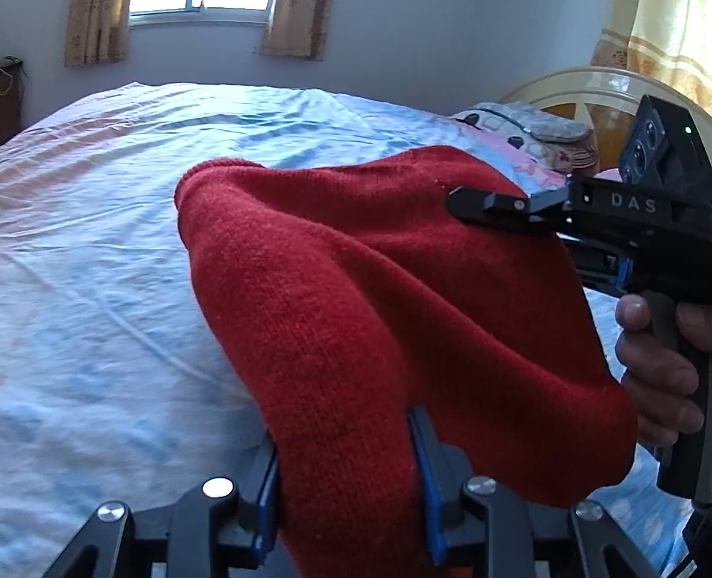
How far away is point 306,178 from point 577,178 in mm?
137

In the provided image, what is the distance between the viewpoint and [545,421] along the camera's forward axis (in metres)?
0.122

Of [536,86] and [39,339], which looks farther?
[536,86]

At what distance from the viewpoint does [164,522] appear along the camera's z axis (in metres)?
0.061

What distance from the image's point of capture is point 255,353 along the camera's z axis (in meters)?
0.100

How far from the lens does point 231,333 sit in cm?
10.7

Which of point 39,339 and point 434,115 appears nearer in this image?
point 39,339

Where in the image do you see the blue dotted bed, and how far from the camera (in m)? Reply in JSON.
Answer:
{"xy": [59, 286], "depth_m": 0.225}

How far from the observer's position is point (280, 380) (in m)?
0.094

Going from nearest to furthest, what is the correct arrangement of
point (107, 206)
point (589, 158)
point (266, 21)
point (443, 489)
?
point (443, 489) < point (107, 206) < point (589, 158) < point (266, 21)

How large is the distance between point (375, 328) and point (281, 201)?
0.104m

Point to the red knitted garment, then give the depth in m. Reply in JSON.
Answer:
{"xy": [360, 298], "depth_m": 0.113}

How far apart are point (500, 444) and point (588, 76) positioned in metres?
1.740

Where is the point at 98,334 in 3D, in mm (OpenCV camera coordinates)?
(-173, 27, 203)

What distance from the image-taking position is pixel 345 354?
0.096m

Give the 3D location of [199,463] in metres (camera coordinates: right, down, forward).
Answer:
(-0.080, 0.088, 0.160)

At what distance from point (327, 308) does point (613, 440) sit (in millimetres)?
137

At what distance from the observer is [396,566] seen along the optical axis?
7.1cm

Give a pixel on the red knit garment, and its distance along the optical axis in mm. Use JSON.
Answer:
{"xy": [384, 334], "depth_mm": 111}

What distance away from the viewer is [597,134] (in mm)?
1177
